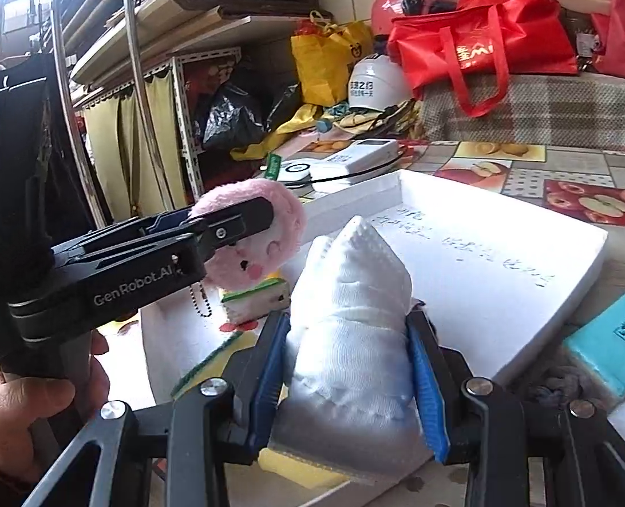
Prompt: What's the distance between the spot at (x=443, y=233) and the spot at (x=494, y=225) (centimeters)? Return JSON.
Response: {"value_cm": 5.2}

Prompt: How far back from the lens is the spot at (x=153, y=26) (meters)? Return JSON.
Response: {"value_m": 0.764}

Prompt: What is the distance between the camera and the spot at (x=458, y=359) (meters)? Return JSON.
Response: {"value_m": 0.093}

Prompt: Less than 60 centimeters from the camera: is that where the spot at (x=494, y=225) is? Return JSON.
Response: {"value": true}

